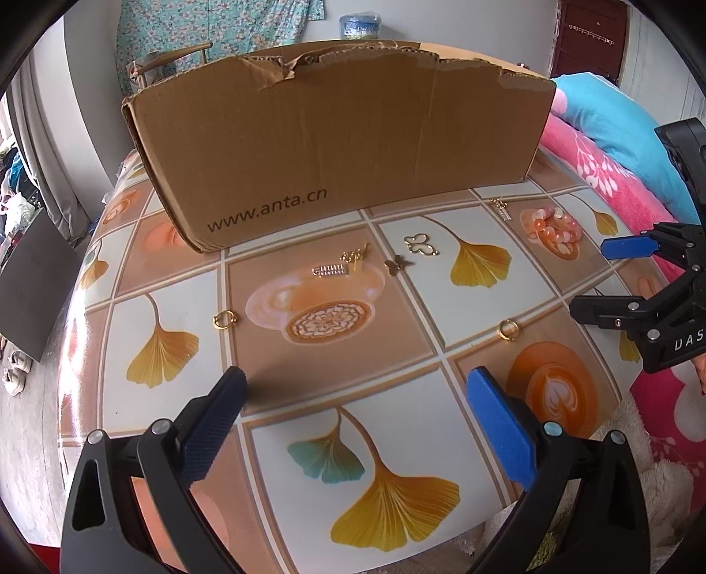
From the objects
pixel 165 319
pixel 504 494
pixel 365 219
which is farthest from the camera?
pixel 365 219

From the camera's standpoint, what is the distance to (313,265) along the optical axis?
0.152 m

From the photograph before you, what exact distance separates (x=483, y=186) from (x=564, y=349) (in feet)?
0.495

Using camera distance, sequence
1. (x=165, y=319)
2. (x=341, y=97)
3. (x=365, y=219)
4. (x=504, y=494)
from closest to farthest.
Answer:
1. (x=504, y=494)
2. (x=341, y=97)
3. (x=165, y=319)
4. (x=365, y=219)

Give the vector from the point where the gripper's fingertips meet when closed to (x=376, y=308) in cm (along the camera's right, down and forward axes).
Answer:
(1.2, -2.9, 0.4)

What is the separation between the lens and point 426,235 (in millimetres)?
165

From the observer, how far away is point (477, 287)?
0.464 feet

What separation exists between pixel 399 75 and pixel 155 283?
193 mm

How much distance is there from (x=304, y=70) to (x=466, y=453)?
0.599 feet

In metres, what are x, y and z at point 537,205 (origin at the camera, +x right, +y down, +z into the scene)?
(0.165, -0.082, 0.191)

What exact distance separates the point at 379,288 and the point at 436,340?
0.132 feet

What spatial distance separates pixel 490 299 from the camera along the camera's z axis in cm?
13.7

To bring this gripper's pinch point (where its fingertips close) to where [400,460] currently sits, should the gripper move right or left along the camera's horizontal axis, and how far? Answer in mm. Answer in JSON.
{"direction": "right", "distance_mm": 19}

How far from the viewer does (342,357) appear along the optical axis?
12.0 centimetres

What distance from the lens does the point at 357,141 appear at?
134 millimetres

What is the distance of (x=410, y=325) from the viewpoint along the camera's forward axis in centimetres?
12.9

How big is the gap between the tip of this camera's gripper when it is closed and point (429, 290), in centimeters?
5.7

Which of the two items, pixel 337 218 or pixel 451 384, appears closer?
pixel 451 384

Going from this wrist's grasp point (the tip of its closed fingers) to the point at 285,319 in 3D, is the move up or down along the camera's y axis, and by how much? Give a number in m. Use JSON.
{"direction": "up", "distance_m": 0.024}

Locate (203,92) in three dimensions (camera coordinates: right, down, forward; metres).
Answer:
(-0.066, -0.091, 0.080)

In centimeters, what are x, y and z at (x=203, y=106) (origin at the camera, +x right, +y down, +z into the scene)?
(-6.8, -8.7, 8.6)

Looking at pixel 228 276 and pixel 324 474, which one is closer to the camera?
pixel 324 474

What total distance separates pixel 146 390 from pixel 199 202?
0.348ft

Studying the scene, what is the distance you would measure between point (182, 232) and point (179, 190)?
0.101 ft

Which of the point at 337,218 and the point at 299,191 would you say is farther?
the point at 337,218

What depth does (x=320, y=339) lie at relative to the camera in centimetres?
12.6

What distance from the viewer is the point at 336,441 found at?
9.8 cm
